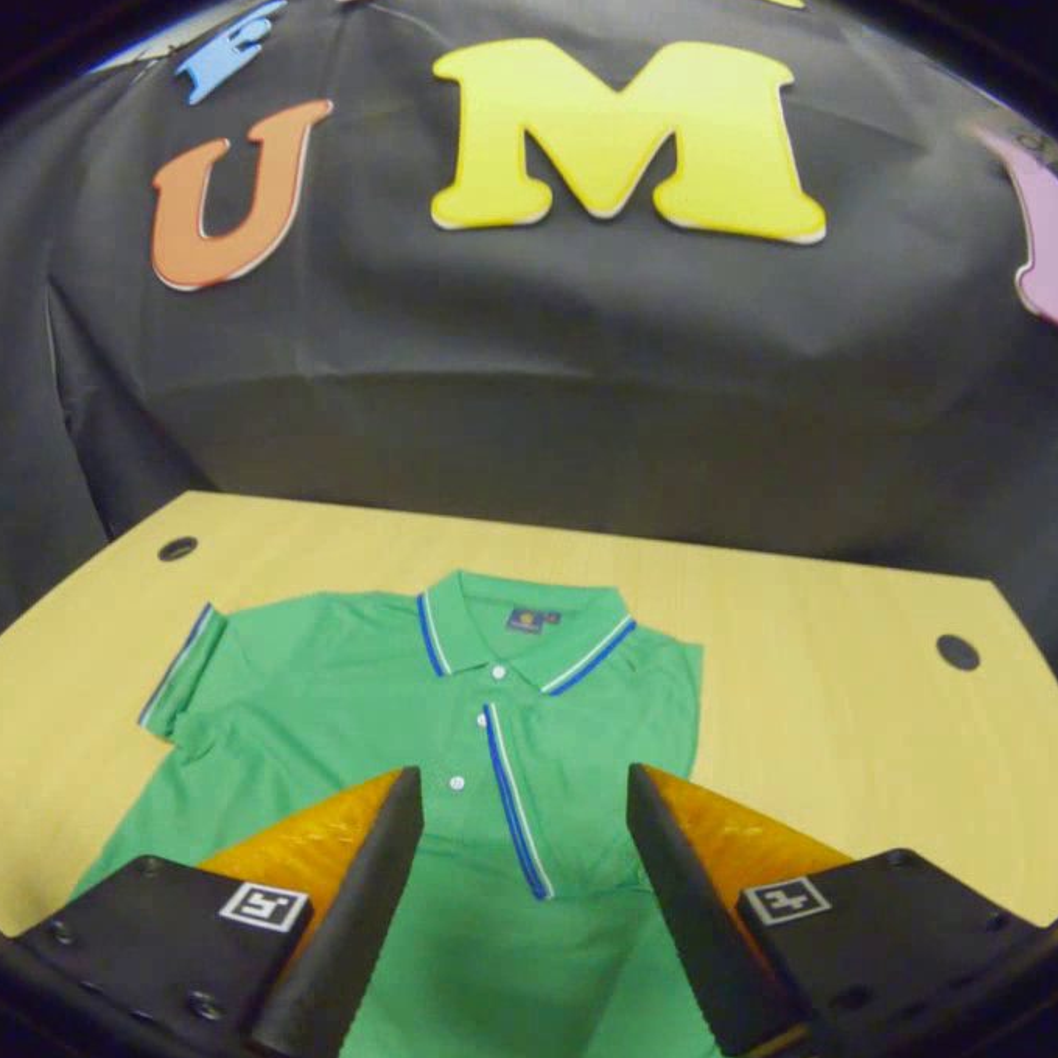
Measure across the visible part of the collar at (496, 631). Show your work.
Actual size ~ 15.7 cm
Edge pixels: (420, 623), (615, 645)
Size in pixels = sqrt((615 - 420)**2 + (645 - 623)**2) = 196 px
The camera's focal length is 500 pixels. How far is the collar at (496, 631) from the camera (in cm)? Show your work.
Distance from the camera = focal length * actual size / size in pixels = 500 * 15.7 / 196 = 40.1 cm
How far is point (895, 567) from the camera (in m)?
0.463
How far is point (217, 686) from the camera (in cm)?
32.6
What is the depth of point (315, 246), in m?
0.394
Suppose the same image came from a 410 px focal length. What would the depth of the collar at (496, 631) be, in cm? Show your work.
Distance from the camera = focal length * actual size / size in pixels = 410 * 15.7 / 196 = 32.8 cm
